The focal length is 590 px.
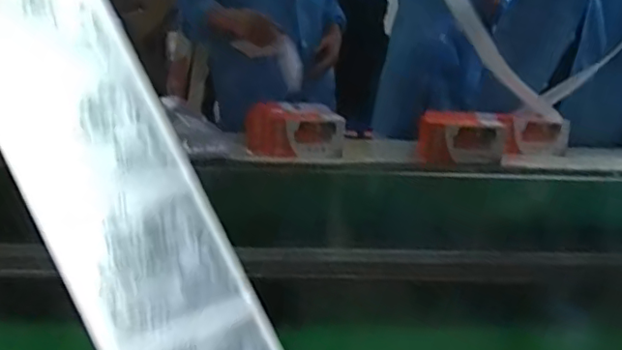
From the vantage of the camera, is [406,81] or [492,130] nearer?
[492,130]

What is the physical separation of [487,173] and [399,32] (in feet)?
2.646

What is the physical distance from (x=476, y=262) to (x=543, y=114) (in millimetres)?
789

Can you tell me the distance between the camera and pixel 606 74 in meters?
1.556

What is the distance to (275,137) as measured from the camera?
144.6 centimetres

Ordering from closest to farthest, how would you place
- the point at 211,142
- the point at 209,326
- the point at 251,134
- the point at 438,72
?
the point at 209,326 → the point at 211,142 → the point at 251,134 → the point at 438,72

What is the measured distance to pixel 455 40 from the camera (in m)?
2.032

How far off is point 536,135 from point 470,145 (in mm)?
267

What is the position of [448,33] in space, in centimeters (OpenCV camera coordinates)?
(46.9, -48.3, 202.4)

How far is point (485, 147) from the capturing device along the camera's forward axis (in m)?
1.421

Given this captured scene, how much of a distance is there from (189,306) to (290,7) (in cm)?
164.5

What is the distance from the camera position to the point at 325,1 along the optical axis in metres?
1.800

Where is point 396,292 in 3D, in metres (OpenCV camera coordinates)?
(0.269, 0.371, 1.849)

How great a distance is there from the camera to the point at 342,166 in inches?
60.22

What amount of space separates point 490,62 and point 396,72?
1.874 feet

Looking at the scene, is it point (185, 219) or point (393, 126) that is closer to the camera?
point (185, 219)

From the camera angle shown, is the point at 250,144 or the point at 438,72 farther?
the point at 438,72

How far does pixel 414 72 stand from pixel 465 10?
54.7 centimetres

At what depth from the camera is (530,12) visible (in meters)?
1.644

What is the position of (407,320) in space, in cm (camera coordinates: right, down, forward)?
(30.5, 46.0, 184.6)

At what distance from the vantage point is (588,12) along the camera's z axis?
5.146 feet

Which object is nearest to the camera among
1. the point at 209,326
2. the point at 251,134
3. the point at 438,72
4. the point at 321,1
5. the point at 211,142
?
the point at 209,326

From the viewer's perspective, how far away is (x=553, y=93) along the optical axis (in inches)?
61.95
